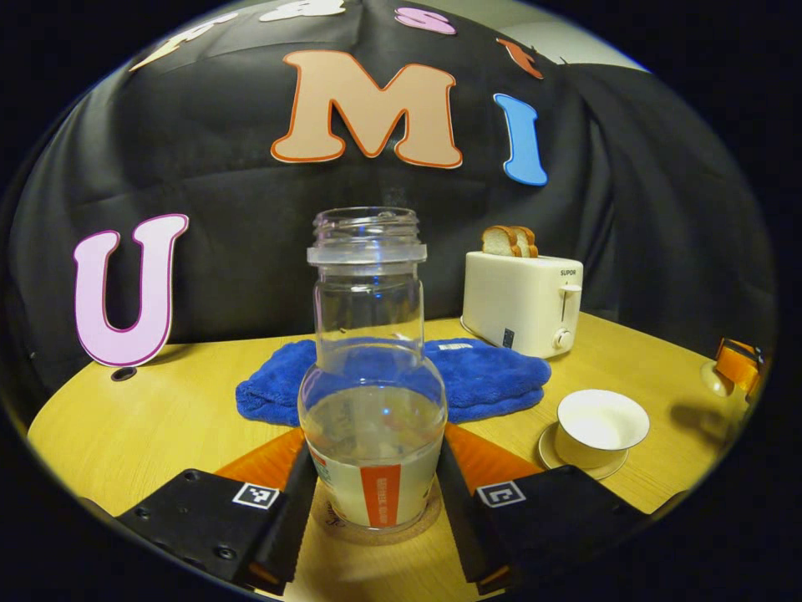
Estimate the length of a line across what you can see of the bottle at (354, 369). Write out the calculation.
Real size ≈ 4.8 cm
Edge pixels: (308, 369), (436, 369)
Size in the image = 436 - 308 = 128 px
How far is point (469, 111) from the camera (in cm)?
39.3
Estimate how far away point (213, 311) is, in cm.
41.9
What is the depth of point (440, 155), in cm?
41.2
